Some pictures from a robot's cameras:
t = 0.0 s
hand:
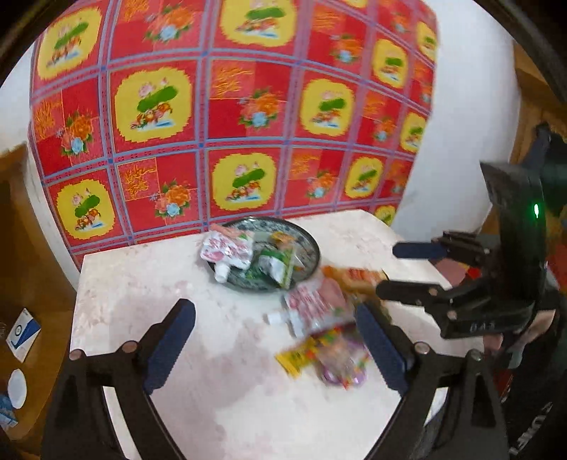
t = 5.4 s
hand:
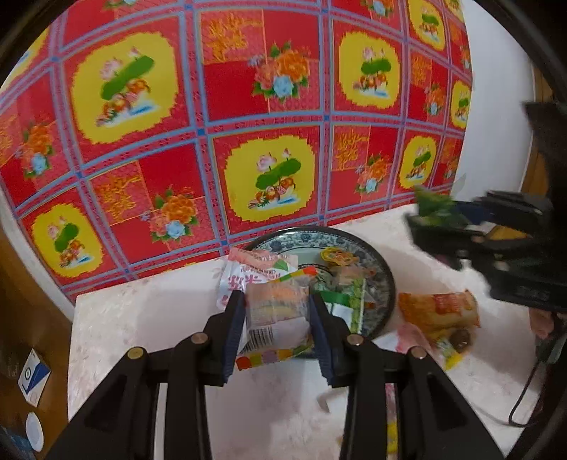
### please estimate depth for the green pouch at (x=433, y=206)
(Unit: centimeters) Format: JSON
{"estimate_cm": 12.8}

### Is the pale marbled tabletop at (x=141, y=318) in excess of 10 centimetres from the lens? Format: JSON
{"estimate": true}

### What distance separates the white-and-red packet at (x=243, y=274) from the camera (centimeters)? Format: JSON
{"estimate_cm": 18.4}

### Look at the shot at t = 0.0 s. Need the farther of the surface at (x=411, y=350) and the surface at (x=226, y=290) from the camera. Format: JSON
{"estimate": "surface at (x=226, y=290)"}

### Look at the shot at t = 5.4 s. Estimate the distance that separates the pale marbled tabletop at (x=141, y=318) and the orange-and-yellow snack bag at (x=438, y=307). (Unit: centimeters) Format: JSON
{"estimate_cm": 31.5}

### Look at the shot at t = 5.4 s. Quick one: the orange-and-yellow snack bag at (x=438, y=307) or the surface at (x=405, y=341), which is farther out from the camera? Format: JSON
{"estimate": "orange-and-yellow snack bag at (x=438, y=307)"}

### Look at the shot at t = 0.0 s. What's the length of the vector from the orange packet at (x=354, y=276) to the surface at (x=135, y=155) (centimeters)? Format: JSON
{"estimate_cm": 37.4}

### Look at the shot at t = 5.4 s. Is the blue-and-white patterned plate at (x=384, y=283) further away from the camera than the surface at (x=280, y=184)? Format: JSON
{"estimate": false}

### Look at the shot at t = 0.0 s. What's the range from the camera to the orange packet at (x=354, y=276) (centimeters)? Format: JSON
{"estimate_cm": 29.8}

